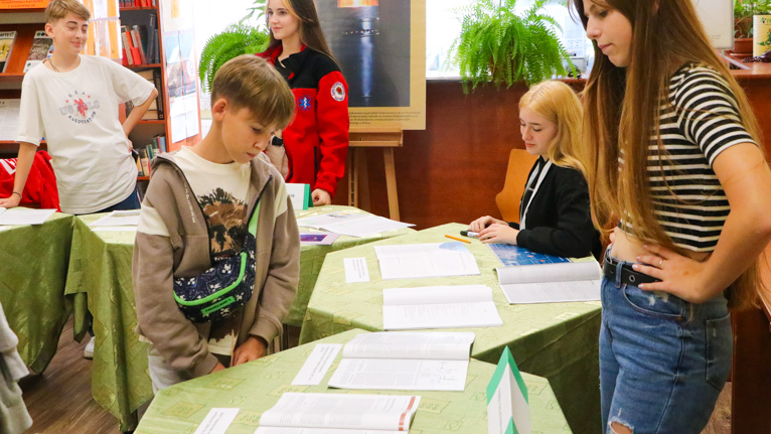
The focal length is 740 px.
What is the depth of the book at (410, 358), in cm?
147.4
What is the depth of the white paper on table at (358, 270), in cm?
212.3
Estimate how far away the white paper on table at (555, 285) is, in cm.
196.6
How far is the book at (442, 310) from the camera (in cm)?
178.8
